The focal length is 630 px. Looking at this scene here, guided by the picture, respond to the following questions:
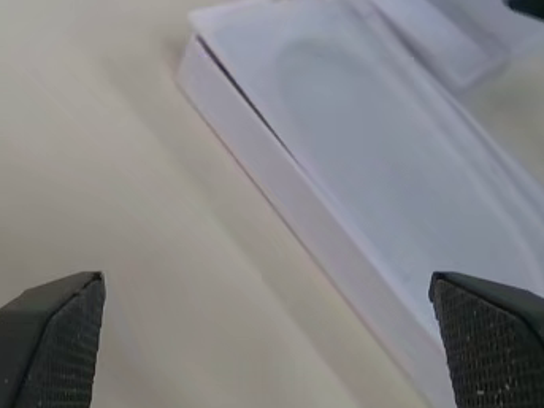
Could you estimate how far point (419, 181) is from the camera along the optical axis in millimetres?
232

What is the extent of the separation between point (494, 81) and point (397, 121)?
4.07 inches

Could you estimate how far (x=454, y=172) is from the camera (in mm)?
242

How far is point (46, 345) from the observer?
0.233ft

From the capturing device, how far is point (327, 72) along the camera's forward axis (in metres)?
0.244

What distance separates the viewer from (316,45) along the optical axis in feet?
0.823

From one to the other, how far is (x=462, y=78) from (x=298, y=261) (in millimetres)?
138

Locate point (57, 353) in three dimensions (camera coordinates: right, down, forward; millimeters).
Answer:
(-27, 19, 75)

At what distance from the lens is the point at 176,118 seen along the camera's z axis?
23.5cm

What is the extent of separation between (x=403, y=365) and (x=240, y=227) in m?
0.071

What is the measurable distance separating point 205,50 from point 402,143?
0.080 m

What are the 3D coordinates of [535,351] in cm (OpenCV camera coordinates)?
(3.1, 1.7, 7.5)

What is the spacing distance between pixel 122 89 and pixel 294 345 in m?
0.114

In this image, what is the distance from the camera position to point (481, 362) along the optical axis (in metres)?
0.088

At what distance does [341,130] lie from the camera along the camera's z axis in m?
0.229

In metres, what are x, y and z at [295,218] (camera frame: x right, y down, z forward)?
(0.008, 0.005, 0.219)

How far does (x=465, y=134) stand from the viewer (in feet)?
0.835

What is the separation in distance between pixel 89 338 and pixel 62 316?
0.015 meters
